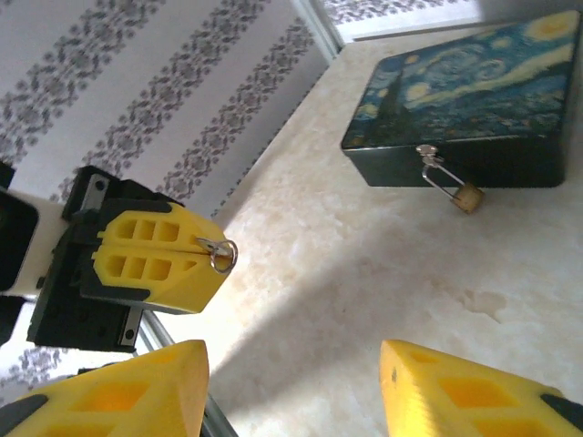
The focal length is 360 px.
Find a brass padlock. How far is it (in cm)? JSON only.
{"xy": [468, 196], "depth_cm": 40.6}
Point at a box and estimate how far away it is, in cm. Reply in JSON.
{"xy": [488, 97], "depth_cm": 37.8}
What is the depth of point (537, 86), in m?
0.35
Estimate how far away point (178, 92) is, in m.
0.68
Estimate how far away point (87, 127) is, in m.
0.61
